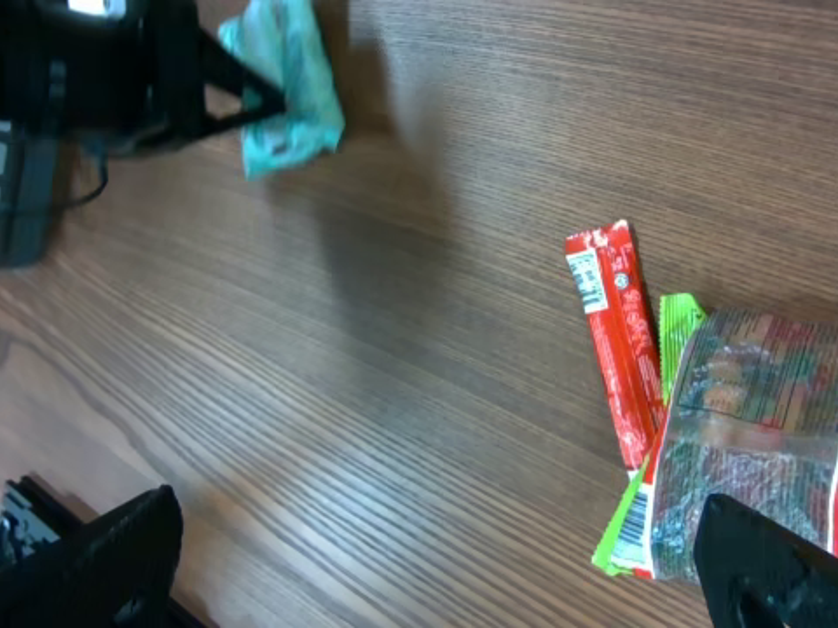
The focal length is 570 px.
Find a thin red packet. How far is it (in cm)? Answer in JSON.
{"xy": [601, 252], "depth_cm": 29.4}
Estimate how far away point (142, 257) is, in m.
0.461
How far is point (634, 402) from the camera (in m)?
0.286
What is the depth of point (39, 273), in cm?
52.7
